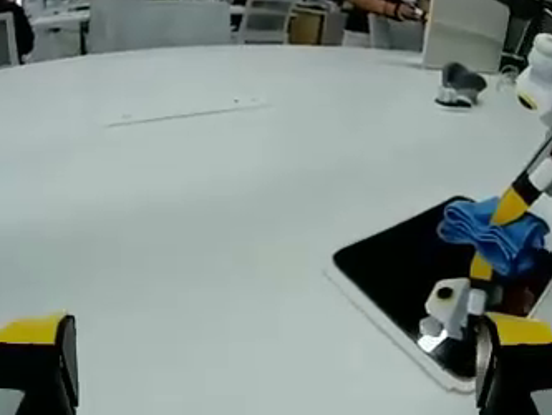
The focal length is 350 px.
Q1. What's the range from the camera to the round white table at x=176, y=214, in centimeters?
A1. 34.5 centimeters

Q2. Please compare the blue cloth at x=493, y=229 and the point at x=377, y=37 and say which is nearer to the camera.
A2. the blue cloth at x=493, y=229

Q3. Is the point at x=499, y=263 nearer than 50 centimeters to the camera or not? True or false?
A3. true

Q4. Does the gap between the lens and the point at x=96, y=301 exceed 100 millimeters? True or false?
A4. true

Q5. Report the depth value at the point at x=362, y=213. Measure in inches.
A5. 14.7 inches

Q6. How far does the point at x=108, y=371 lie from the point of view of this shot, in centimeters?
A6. 19.6 centimeters

